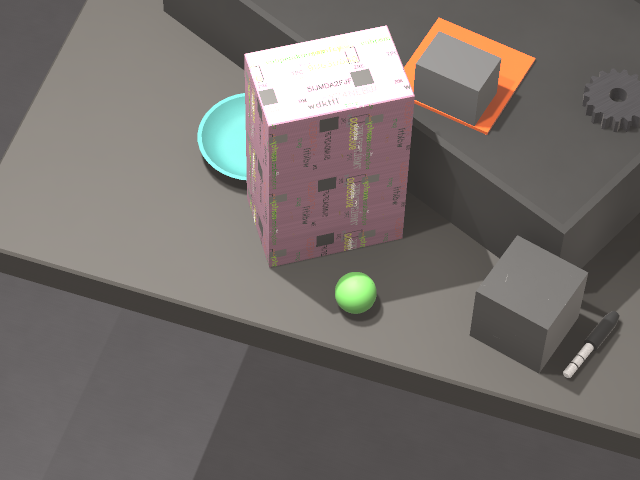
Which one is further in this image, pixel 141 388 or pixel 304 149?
pixel 141 388

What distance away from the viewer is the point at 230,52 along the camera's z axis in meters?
1.53

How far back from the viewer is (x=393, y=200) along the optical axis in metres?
1.41

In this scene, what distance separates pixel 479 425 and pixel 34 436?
52.0cm

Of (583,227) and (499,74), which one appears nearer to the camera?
(583,227)

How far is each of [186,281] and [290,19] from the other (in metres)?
0.25

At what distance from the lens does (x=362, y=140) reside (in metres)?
1.34

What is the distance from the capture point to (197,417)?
241.4 centimetres

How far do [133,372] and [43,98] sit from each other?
97.0 centimetres

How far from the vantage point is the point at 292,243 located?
141.4 centimetres

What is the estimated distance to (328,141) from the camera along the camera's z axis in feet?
4.37

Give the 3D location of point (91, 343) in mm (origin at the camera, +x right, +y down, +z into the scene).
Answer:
(-274, 124, 2470)

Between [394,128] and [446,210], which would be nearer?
[394,128]

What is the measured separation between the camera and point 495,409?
1.39 m

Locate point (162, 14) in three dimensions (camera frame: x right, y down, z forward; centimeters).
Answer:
(-12.0, -17.1, 156.3)

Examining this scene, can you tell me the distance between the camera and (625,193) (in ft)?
4.63

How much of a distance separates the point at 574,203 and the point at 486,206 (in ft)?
0.29

